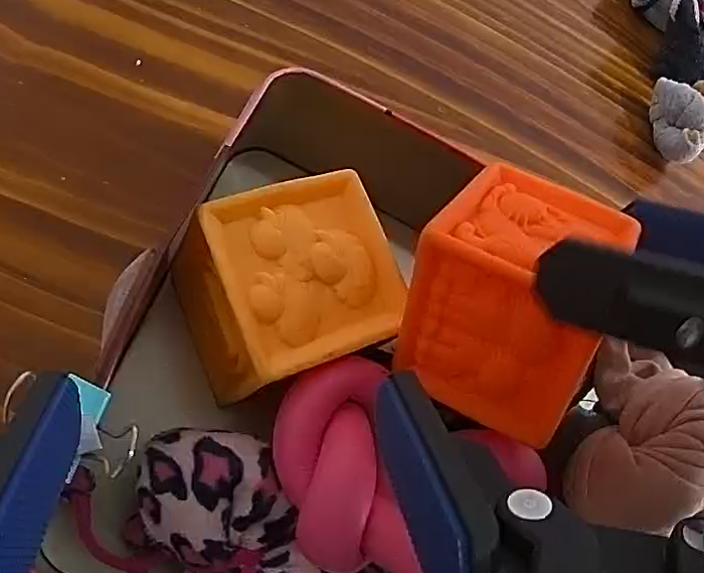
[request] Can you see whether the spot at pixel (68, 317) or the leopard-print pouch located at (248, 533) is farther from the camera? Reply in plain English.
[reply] Given the spot at pixel (68, 317) and the leopard-print pouch located at (248, 533), the farther one from the lens is the spot at pixel (68, 317).
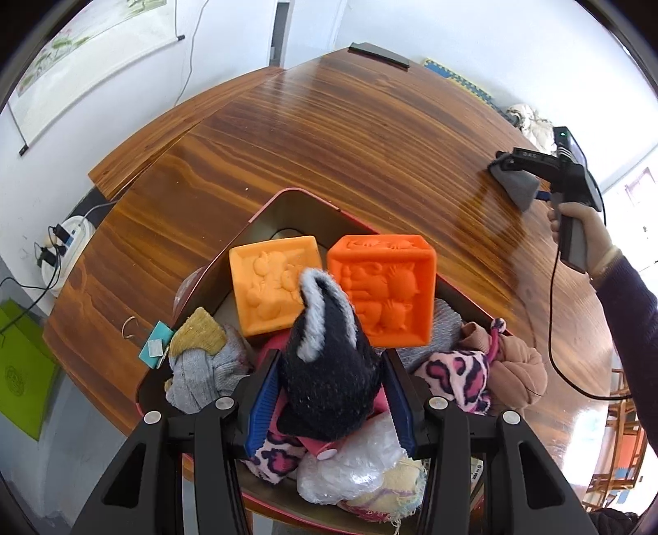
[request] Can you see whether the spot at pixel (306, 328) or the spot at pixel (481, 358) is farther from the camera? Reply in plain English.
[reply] Given the spot at pixel (306, 328) and the spot at pixel (481, 358), the farther one from the lens is the spot at pixel (481, 358).
